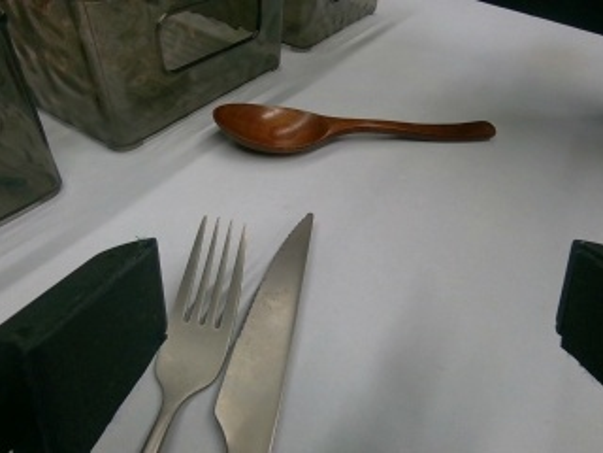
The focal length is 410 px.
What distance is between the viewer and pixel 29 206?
18.9cm

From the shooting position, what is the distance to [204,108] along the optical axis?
0.851 ft

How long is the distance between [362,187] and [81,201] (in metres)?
0.139

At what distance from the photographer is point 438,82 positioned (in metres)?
0.322

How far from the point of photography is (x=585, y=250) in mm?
74

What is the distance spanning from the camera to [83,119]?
0.724 feet

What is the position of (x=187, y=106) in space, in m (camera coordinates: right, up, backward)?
(-0.067, 0.070, -0.244)

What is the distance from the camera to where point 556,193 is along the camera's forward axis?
238mm

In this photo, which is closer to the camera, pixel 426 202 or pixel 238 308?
pixel 238 308

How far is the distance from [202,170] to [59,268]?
0.270 feet

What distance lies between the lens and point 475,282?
18.5 centimetres

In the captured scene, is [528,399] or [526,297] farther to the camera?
[526,297]

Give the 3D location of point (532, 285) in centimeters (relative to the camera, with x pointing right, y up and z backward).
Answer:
(10.9, -2.8, -18.6)

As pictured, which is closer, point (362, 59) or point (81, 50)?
point (81, 50)

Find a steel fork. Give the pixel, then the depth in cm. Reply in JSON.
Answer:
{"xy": [198, 331], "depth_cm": 15.4}

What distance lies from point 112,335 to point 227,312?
0.092m

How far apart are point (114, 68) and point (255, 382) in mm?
154

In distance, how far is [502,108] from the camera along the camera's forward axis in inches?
11.92
